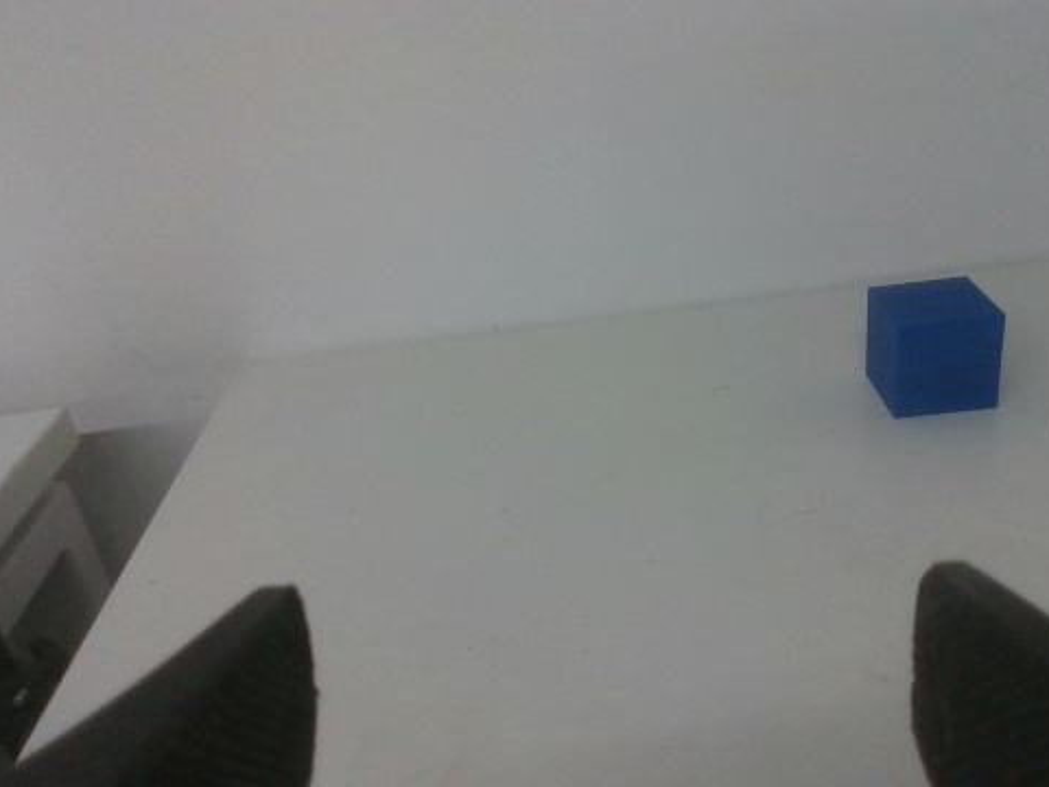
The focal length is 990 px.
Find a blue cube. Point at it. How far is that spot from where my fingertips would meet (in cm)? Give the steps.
Where the fingertips would meet: pixel (632, 636), depth ≈ 11.9 cm
Blue cube: pixel (936, 320), depth ≈ 47.1 cm
Forward = object depth - fingertip depth = 47.1 - 11.9 = 35.2 cm
Right of the fingertips ≈ 15.6 cm
Down from the fingertips ≈ -6.6 cm
Total distance = √(forward² + right² + down²) = √(35.2² + 15.6² + (-6.6)²) = 39.1 cm
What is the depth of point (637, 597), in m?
0.403
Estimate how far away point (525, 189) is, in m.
0.621
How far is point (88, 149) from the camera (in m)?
0.599
